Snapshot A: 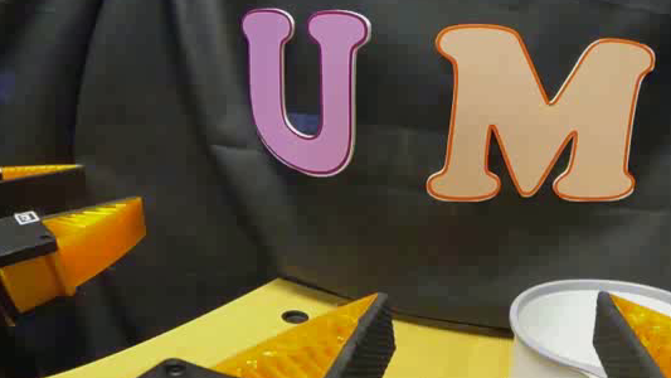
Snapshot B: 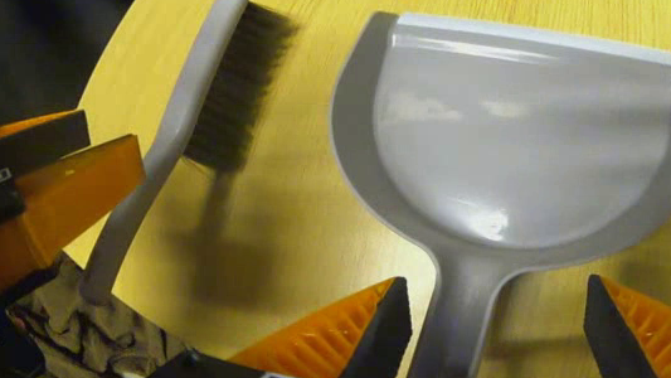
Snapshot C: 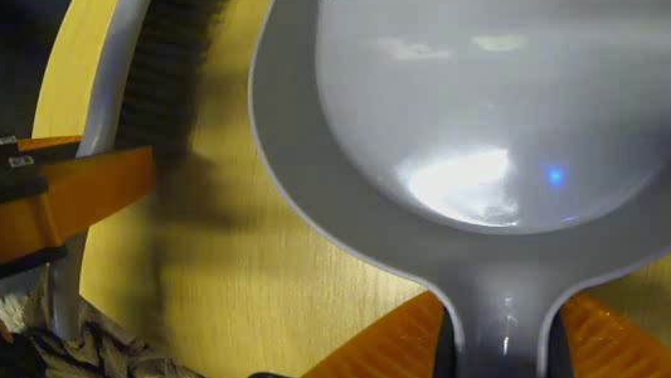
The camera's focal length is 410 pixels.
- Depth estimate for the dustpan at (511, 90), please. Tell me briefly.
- 0.138 meters or so.
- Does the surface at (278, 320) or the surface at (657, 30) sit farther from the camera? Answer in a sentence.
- It would be the surface at (278, 320).
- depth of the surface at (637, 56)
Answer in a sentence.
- The surface at (637, 56) sits about 0.112 meters away.
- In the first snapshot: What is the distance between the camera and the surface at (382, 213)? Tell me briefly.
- 0.640 meters from the camera.
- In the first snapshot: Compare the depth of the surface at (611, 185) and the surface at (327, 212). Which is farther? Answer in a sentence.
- The surface at (327, 212) is further.
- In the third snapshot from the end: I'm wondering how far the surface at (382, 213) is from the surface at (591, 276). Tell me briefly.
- 0.347 meters or so.
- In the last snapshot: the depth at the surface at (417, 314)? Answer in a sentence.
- I'd estimate 0.126 meters.
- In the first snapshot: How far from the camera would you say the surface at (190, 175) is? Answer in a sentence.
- That's 0.768 meters.
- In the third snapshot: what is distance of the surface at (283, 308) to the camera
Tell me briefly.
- Maybe 0.206 meters.
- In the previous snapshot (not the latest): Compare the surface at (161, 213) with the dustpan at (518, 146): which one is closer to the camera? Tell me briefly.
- The dustpan at (518, 146), by the look of it.
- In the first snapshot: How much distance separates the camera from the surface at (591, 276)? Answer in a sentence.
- That's 0.517 meters.
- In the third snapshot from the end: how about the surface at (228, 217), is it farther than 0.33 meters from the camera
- Yes.
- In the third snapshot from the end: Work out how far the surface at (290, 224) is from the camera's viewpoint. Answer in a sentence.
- I'd estimate 0.721 meters.
